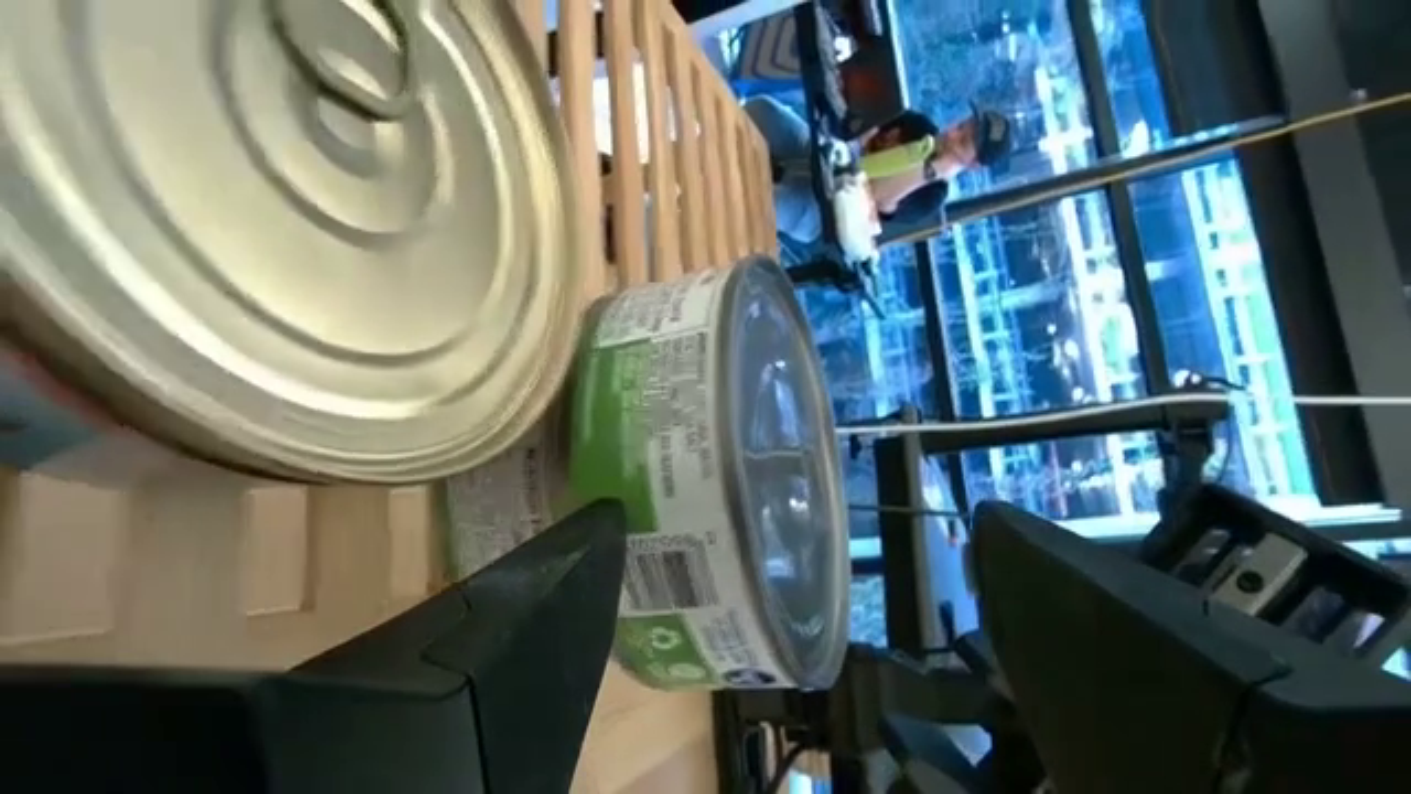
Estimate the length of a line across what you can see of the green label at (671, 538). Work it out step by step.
True size ≈ 7.7 cm
Opposite edges: (628, 291), (697, 688)
Size in the image = √((697 − 628)² + (688 − 291)²) = 403 px
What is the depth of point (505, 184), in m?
0.112
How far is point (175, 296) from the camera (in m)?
0.065
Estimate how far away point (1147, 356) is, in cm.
252.8
